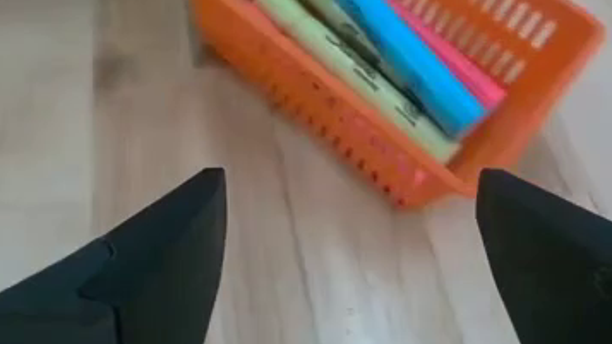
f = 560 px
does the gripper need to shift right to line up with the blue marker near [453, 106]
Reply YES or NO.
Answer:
YES.
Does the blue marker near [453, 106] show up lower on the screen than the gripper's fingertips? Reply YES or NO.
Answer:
NO.
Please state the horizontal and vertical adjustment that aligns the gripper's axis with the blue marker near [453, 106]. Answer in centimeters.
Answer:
You'd move 5.0cm to the right and 2.8cm down.
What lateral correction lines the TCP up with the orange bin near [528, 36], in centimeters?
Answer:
Around 9.2cm to the right.
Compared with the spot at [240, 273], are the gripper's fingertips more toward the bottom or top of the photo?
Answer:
The gripper's fingertips are closer to the top edge than the spot at [240, 273].
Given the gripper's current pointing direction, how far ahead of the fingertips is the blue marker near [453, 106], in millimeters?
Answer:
111mm forward.
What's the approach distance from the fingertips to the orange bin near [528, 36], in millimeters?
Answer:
Looks like 148mm.
